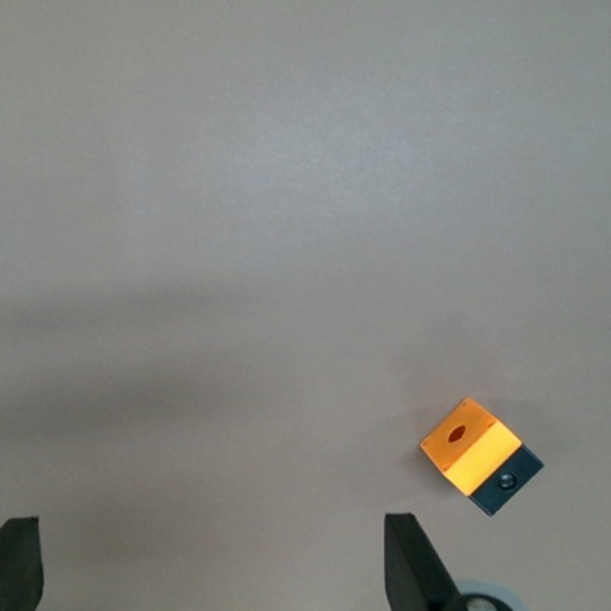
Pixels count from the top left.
Give me the side offset to the orange block seen at (468,449), measured from the fingertips. Answer in centimetres. Answer in JSON. Use signs: + is left. -> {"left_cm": -21.3}
In gripper-forward terms, how far away is the orange block seen at (468,449) from the tips, in centimetres? Answer in JSON. -> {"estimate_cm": 36.0}
